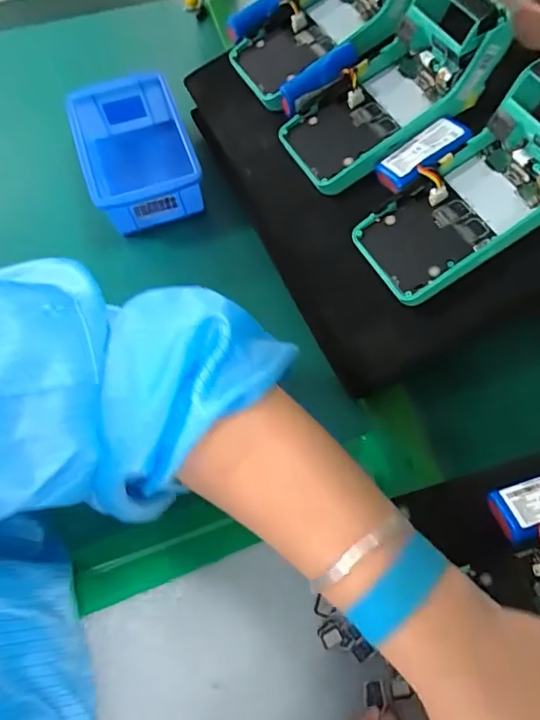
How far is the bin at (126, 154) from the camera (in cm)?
45.7
